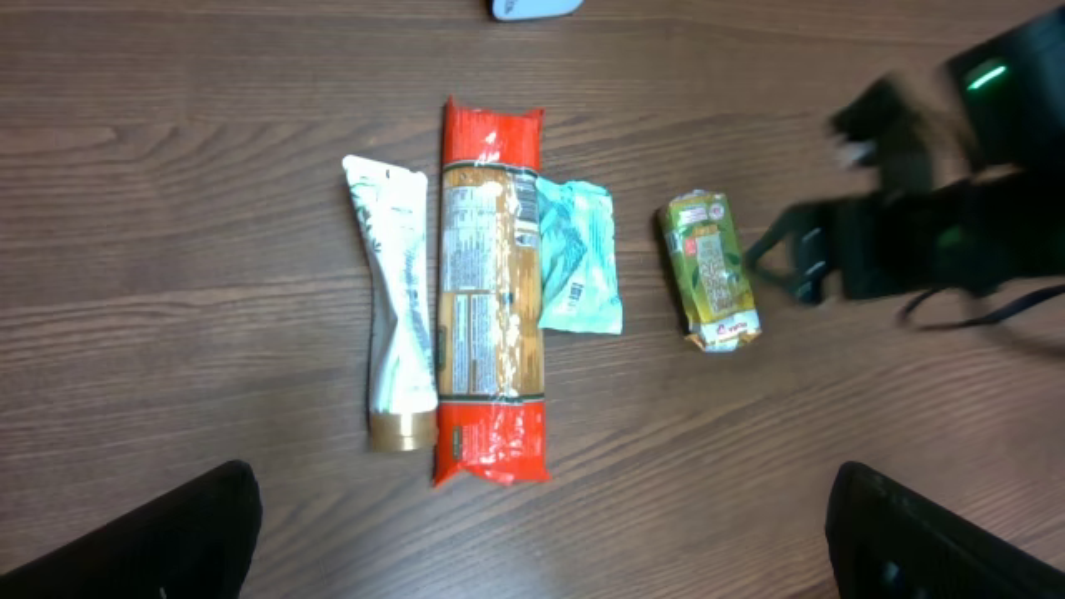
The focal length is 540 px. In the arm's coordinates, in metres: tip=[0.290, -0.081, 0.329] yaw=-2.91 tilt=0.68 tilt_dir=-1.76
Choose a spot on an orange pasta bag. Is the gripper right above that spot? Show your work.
Orange pasta bag: at (490, 338)
Spot straight below the gripper: (398, 410)
Error right in the image ≈ 0.065 m
Error up in the image ≈ 0.054 m
Image right, in the arm's axes = (cos(yaw), sin(yaw)) = (cos(-2.91), sin(-2.91)) = (-0.973, -0.230)
Image up, in the arm's axes = (-sin(yaw), cos(yaw)) = (0.230, -0.973)
Move = error right × image right + error up × image up = 0.065 × (-0.973, -0.230) + 0.054 × (0.230, -0.973) = (-0.051, -0.067) m
New position = tip + move = (0.290, -0.081) + (-0.051, -0.067) = (0.239, -0.148) m
Distance to move = √((-0.051)² + (-0.067)²) = 0.084 m
Lined up (within 0.02 m)? 0.084 ≥ 0.02, so no
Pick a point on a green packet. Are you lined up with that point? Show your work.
Green packet: at (696, 215)
Spot straight below the gripper: (398, 410)
Error right in the image ≈ 0.240 m
Error up in the image ≈ 0.165 m
Image right, in the arm's axes = (cos(yaw), sin(yaw)) = (cos(-2.91), sin(-2.91)) = (-0.973, -0.230)
Image up, in the arm's axes = (-sin(yaw), cos(yaw)) = (0.230, -0.973)
Move = error right × image right + error up × image up = 0.240 × (-0.973, -0.230) + 0.165 × (0.230, -0.973) = (-0.196, -0.216) m
New position = tip + move = (0.290, -0.081) + (-0.196, -0.216) = (0.094, -0.297) m
Distance to move = √((-0.196)² + (-0.216)²) = 0.292 m
Lined up (within 0.02 m)? 0.292 ≥ 0.02, so no
